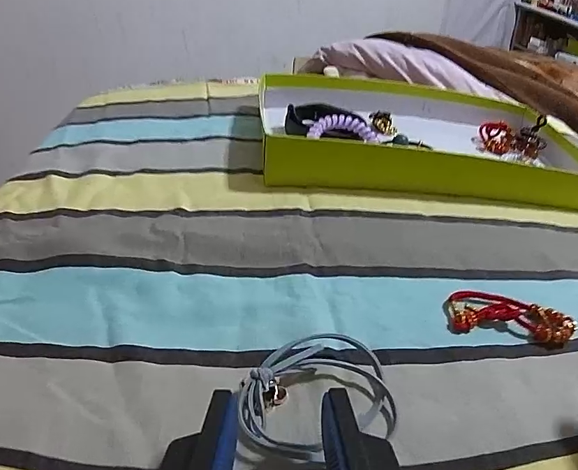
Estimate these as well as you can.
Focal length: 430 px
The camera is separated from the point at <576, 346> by 18 cm.
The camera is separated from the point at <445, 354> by 17 cm.
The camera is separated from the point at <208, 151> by 31 cm.
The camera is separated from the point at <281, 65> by 142 cm.
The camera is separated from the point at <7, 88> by 94 cm.
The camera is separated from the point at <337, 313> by 18 cm.
